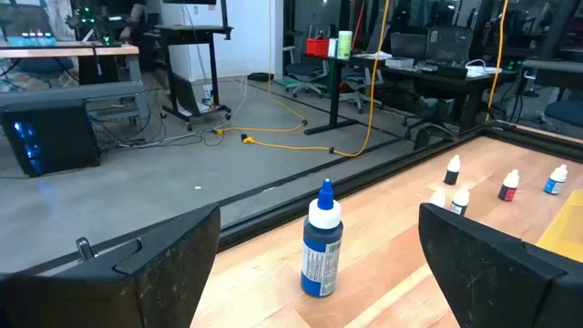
* **range to the blue-capped bottle near 321,239:** 0.25 meters
* **depth of pixel 120,262:** 0.06 meters
* **camera range to pixel 439,156:** 0.58 meters
* **3D distance between pixel 322,117 and the blue-capped bottle near 321,239:** 3.22 meters
* **farther from lens, pixel 226,125 or pixel 354,73:** pixel 354,73
